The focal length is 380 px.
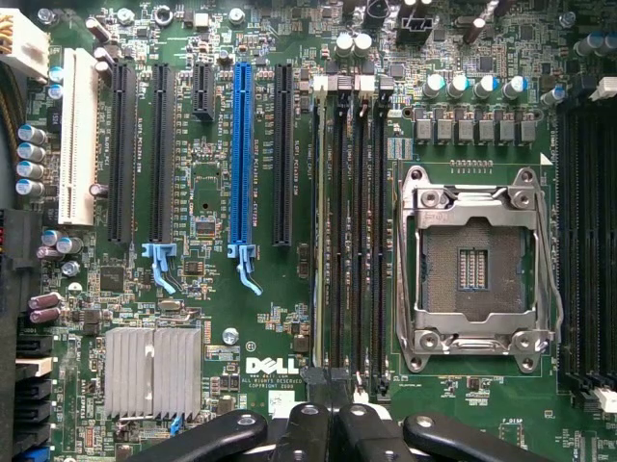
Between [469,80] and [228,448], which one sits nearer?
[228,448]

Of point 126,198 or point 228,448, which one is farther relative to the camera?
point 126,198

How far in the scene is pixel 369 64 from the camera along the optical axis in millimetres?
195

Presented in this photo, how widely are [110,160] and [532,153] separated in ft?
0.704

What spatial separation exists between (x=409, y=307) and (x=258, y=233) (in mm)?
84

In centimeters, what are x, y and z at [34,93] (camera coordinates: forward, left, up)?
(19.7, 14.4, 7.5)

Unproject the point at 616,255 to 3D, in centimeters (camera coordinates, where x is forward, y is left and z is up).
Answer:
(18.8, -15.5, -1.0)

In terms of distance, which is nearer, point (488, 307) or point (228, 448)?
point (228, 448)

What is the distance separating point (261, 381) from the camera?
191mm

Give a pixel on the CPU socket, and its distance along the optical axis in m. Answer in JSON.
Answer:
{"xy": [479, 263], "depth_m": 0.190}

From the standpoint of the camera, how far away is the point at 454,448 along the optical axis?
8.2 centimetres

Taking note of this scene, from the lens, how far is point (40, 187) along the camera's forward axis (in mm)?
193

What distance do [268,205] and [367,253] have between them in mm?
56

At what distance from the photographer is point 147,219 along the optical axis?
7.67 inches

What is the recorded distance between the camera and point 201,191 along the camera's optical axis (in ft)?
0.640

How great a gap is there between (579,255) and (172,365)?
0.212m

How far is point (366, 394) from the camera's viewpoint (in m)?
0.183

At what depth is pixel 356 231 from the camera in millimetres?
191
